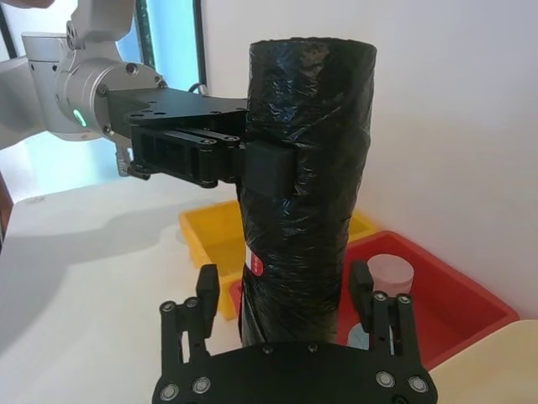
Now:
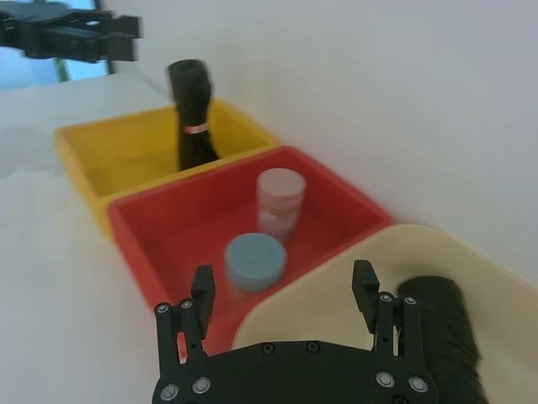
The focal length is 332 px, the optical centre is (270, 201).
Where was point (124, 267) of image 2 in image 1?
[238, 344]
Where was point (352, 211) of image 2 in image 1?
[465, 301]
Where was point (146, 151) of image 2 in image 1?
hidden
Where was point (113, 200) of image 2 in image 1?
[236, 280]
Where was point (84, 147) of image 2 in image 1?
[200, 228]
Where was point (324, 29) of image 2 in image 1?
[427, 128]
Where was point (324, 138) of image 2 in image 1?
[426, 225]
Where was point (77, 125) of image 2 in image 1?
[198, 210]
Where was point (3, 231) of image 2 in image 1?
[134, 301]
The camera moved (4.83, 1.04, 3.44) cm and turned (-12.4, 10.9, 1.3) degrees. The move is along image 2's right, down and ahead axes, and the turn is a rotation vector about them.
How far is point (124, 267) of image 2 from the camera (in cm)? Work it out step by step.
In image 1: (238, 344)
Lens distortion: small
Without the rotation = (238, 344) rotated by (12.4, -10.9, -1.3) degrees = (179, 270)
Shift in x = 179 - 124 = 55 px
Pixels from centre = 179 - 270 = -91 px
Depth = (focal length × move right - pixels from centre × move ahead) / shift = (332 × 4.83 - (-91) × 3.44) / 55 = (1603.56 - (-313.04)) / 55 = 1916.6 / 55 = 34.8 cm
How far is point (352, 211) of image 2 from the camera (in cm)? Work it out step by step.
In image 1: (465, 301)
Lens distortion: small
Without the rotation = (465, 301) rotated by (12.4, -10.9, -1.3) degrees = (384, 218)
Shift in x = 384 - 352 = 32 px
Pixels from centre = 384 - 270 = 114 px
Depth = (focal length × move right - pixels from centre × move ahead) / shift = (332 × 4.83 - 114 × 3.44) / 32 = (1603.56 - 392.16) / 32 = 1211.4 / 32 = 37.9 cm
